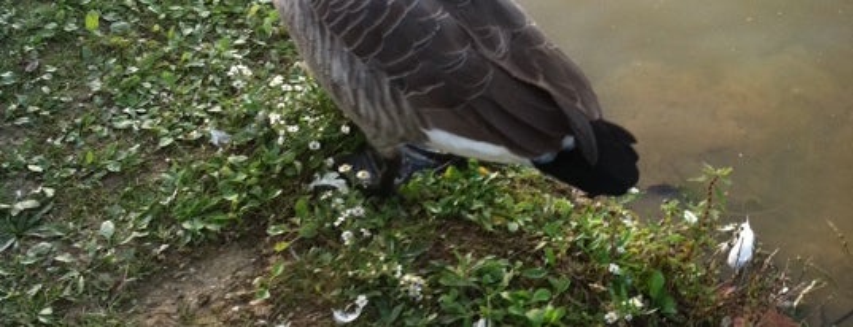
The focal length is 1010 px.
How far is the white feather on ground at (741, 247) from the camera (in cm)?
346.5
